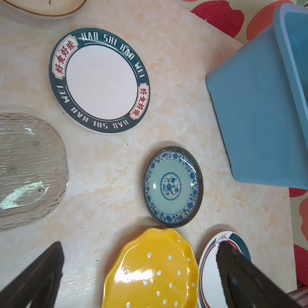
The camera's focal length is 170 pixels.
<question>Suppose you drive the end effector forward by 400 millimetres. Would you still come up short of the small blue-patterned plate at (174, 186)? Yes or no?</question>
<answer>No</answer>
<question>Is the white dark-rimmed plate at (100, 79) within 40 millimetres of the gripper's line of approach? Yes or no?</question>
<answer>No</answer>
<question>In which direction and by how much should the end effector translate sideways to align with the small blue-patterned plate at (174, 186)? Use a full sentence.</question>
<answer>To be in line with the small blue-patterned plate at (174, 186), the fingertips should slide 72 millimetres right.</answer>
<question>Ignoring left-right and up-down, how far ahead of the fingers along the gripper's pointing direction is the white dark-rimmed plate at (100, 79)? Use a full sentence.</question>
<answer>To be level with the white dark-rimmed plate at (100, 79), the gripper must still advance 280 millimetres.</answer>
